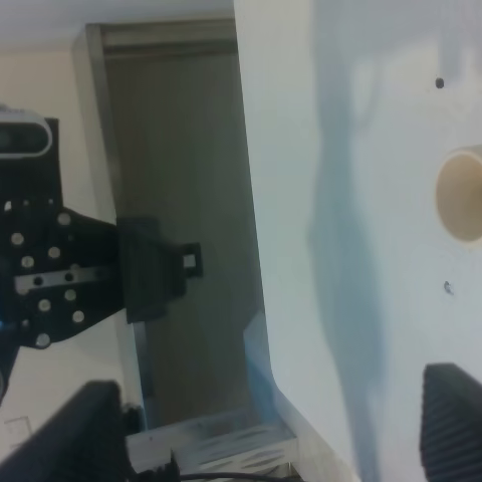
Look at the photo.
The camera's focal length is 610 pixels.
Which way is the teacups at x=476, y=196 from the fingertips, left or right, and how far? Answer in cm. Right 13.1 cm
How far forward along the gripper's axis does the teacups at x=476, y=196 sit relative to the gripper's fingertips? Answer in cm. Roughly 22.0 cm
